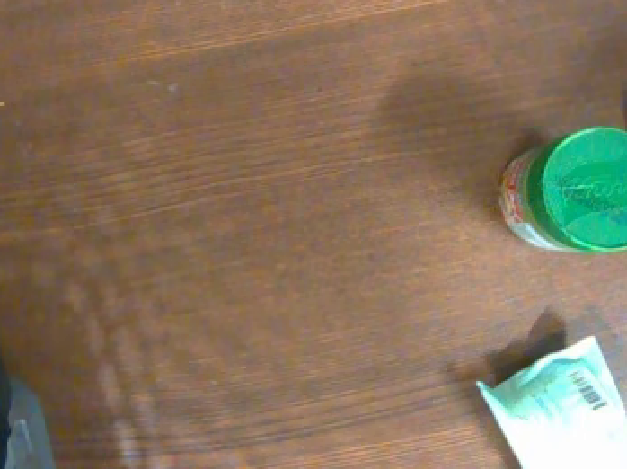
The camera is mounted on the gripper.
1. the move, not forward, that aims the claw at the barcode?
170 mm right; 202 mm down
2. What is the depth gap between the gripper fingertips and the barcode, along the approach direction only?
About 174 mm
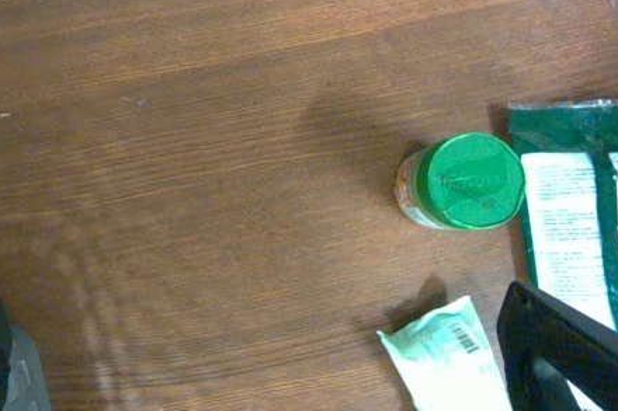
3. the move, not forward, that aims the claw at the pale green printed packet?
149 mm right; 206 mm down
4. What is the depth gap between the gripper fingertips and the pale green printed packet, along the approach direction only?
About 173 mm
